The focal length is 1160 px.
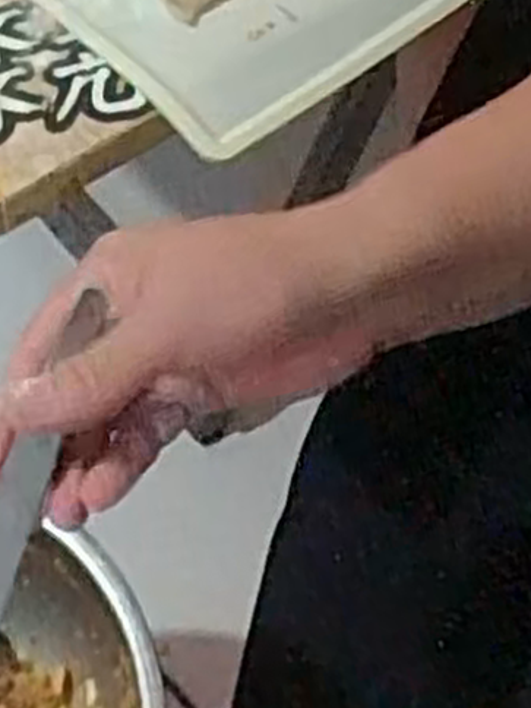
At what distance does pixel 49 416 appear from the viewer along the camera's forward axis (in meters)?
0.345

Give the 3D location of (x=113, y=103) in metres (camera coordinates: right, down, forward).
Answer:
(-0.053, -0.088, 0.399)

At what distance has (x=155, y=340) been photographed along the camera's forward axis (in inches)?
13.70

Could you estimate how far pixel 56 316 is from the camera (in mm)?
361

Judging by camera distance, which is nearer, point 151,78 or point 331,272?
point 331,272

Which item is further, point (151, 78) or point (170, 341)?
point (151, 78)

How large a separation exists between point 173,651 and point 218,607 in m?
0.042

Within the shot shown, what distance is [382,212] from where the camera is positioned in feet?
1.194

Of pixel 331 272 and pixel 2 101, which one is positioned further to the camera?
pixel 2 101

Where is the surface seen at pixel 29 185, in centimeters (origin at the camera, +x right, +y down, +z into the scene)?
(-7.9, -5.6, 38.3)

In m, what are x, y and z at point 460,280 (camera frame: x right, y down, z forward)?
(0.062, -0.024, 0.372)

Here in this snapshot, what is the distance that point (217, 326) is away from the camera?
34.8 centimetres

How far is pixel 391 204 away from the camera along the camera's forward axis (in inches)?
14.45

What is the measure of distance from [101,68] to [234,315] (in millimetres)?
119

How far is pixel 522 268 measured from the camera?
0.377m

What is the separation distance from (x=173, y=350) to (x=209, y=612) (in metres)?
0.525

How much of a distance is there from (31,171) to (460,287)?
14.6cm

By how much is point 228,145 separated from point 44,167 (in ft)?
0.206

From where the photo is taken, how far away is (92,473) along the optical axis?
362 millimetres

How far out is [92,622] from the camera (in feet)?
1.667

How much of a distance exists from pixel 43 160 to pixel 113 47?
0.053m
